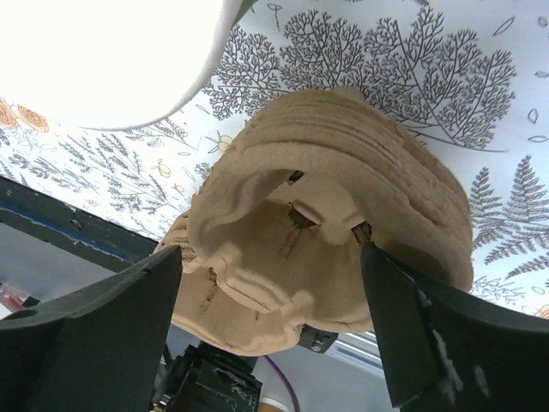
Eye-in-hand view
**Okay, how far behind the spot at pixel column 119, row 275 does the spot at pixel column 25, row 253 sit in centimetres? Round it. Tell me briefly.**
Approximately 44 cm.

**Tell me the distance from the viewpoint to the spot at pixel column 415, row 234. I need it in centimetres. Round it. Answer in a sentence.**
The spot at pixel column 415, row 234 sits about 11 cm away.

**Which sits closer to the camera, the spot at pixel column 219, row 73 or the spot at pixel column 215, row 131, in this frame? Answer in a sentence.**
The spot at pixel column 219, row 73 is the nearer one.

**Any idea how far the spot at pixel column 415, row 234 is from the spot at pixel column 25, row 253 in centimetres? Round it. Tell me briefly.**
Looks like 64 cm.

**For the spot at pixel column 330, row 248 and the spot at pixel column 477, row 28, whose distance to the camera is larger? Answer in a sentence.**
The spot at pixel column 330, row 248 lies farther out.

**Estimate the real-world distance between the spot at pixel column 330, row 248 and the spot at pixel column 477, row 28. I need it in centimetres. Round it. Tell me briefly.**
About 12 cm.

